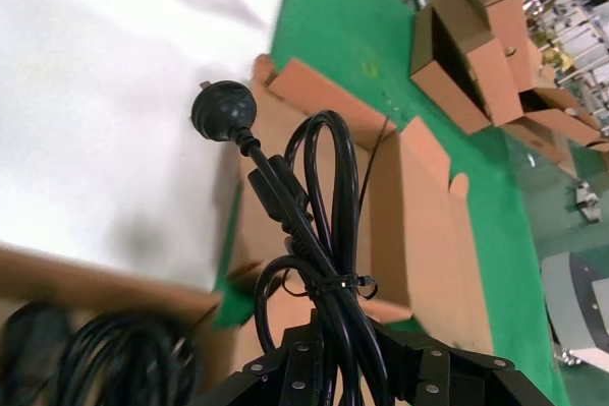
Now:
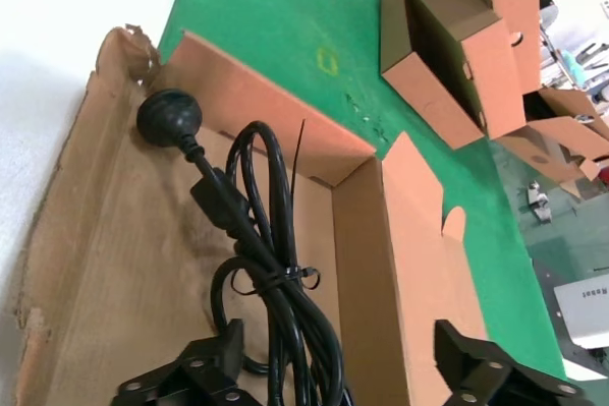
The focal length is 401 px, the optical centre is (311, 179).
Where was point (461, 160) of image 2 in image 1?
[475, 143]
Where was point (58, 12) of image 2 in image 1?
[221, 47]
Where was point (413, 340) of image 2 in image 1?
[413, 234]
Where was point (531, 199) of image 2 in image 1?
[578, 199]
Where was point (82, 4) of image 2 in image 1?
[231, 41]
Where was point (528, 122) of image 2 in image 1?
[525, 113]
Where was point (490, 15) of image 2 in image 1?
[488, 35]
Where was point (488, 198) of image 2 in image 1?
[496, 174]
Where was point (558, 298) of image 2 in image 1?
[595, 291]
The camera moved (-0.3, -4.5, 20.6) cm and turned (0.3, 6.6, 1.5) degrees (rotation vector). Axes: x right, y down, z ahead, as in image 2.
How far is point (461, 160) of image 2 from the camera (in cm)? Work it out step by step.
Match in image 1: (475, 143)
Lens distortion: small
With the camera's turn undone = (475, 143) rotated by (-0.3, -6.6, -1.5) degrees = (422, 143)
Shift in x = 422 - 461 = -39 px
Pixels from centre = 422 - 311 = 111 px
Depth = (focal length × move right - pixels from centre × move ahead) / shift = (401 × (-0.3) - 111 × 20.6) / (-39) = (-120.3 - 2286.6) / (-39) = -2406.9 / (-39) = 61.7 cm
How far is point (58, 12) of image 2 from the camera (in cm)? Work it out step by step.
Match in image 1: (221, 47)
Lens distortion: small
With the camera's turn undone = (221, 47) rotated by (-0.3, -6.6, -1.5) degrees = (168, 48)
Shift in x = 168 - 58 = 110 px
Pixels from centre = 168 - 311 = -143 px
Depth = (focal length × move right - pixels from centre × move ahead) / shift = (401 × (-0.3) - (-143) × 20.6) / 110 = (-120.3 - (-2945.8)) / 110 = 2825.5 / 110 = 25.7 cm
